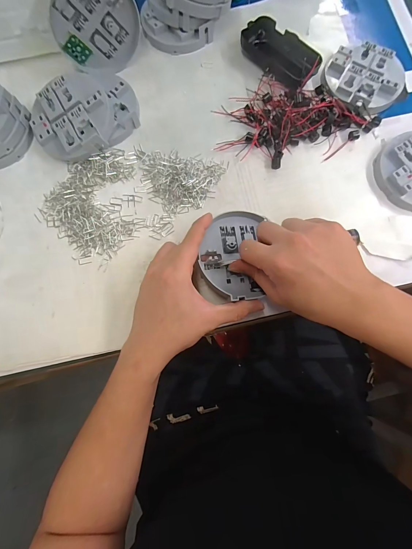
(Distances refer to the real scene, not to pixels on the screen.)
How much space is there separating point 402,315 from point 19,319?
15.39 inches

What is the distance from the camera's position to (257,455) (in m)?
0.35

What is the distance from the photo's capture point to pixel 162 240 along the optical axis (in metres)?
0.34

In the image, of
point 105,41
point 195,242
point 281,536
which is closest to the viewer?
point 195,242

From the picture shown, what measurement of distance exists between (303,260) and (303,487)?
287 mm

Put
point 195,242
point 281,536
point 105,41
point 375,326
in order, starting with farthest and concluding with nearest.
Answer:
point 105,41 > point 281,536 > point 195,242 > point 375,326

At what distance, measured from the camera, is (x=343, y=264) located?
24.1 cm

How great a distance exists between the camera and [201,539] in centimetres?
30.4

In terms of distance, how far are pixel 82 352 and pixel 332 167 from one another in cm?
38.4

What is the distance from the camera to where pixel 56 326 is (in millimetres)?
318

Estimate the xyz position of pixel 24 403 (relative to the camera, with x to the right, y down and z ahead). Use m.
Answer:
(-0.661, 0.469, 1.007)

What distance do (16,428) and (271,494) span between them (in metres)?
1.04

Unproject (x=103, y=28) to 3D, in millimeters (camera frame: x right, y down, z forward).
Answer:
(-129, -311, 349)

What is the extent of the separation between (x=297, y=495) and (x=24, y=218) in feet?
1.56

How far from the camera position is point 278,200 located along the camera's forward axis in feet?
1.16

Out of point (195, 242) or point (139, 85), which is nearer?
point (195, 242)

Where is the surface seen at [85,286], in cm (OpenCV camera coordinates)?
(-14.4, 1.4, 33.1)

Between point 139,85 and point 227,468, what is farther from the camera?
point 139,85

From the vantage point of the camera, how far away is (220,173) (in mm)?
358

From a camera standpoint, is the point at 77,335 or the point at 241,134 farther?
the point at 241,134

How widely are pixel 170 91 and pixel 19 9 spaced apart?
7.55 inches

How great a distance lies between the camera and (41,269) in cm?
33.5

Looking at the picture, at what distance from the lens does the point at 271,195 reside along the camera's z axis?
355 mm
